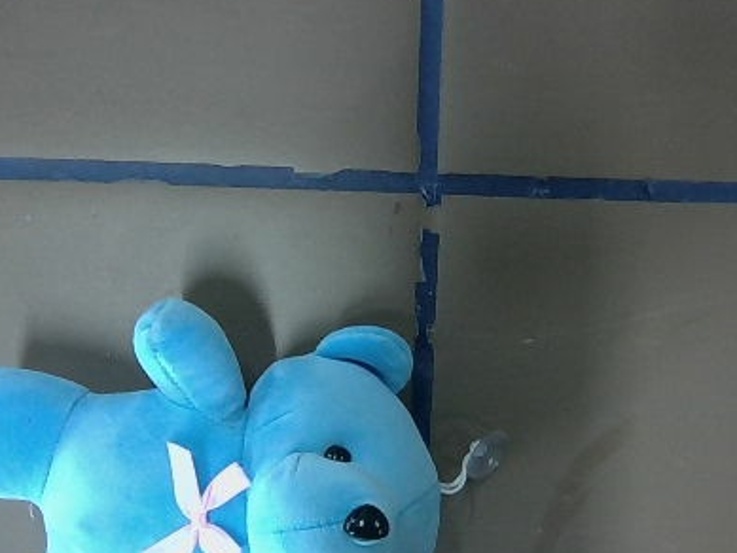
Give me the depth of the spot at pixel (42, 65). ~412 millimetres
What's the depth to the teddy bear located at (197, 516)? ~376 millimetres
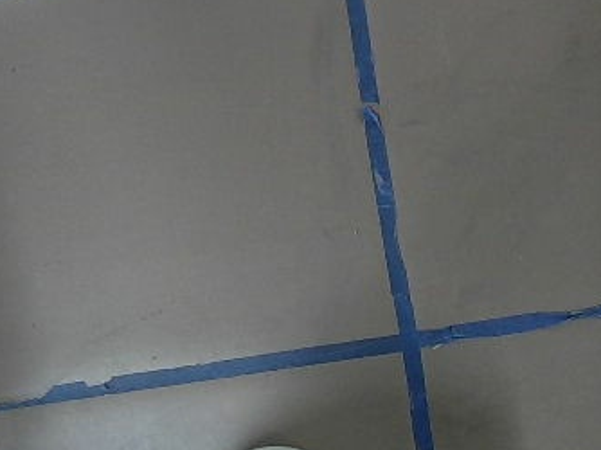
Give me the depth of the spot at pixel (506, 364). ~456 millimetres
What's the depth to the spot at pixel (242, 33)? ~476 millimetres
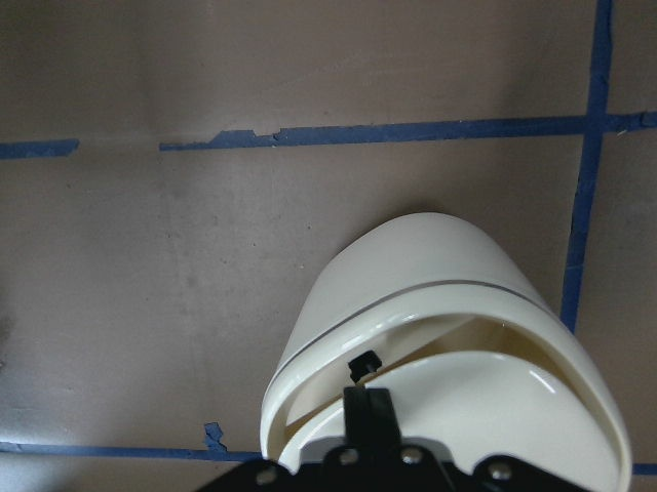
Give me the depth of the can located at (412, 255). ~209 millimetres
What's the depth to the lid located at (472, 396)? ~169 millimetres
